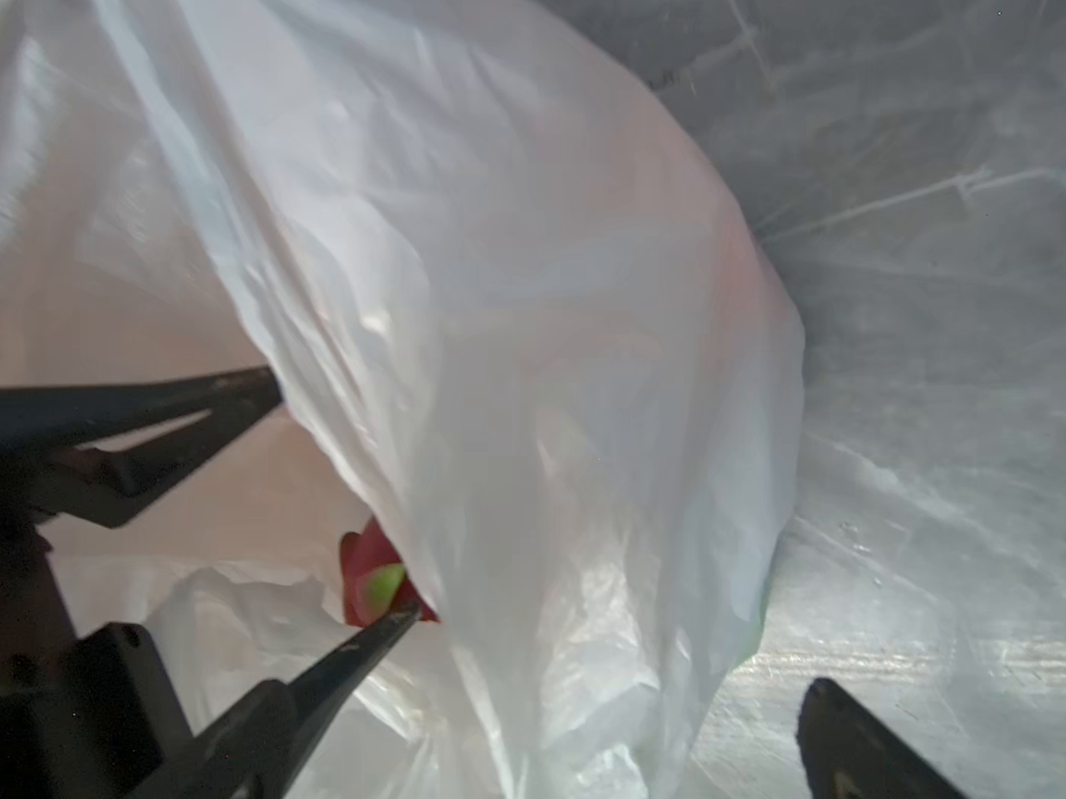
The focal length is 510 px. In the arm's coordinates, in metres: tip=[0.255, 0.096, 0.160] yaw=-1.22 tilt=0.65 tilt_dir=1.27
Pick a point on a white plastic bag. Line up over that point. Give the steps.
White plastic bag: pixel (355, 144)
Where the gripper would land: (718, 506)
Offset right in the picture ≈ -0.018 m
Offset up in the picture ≈ 0.088 m
Picture right, in the arm's axes = (cos(yaw), sin(yaw)) = (cos(-1.22), sin(-1.22)) = (0.344, -0.939)
Picture up, in the arm's axes = (-sin(yaw), cos(yaw)) = (0.939, 0.344)
Move = offset right × picture right + offset up × picture up = -0.018 × (0.344, -0.939) + 0.088 × (0.939, 0.344) = (0.076, 0.047) m
Target = tip + move = (0.255, 0.096) + (0.076, 0.047) = (0.331, 0.143) m
Distance to move = √(0.076² + 0.047²) = 0.089 m
Already lined up (within 0.02 m)? 0.089 ≥ 0.02, so no
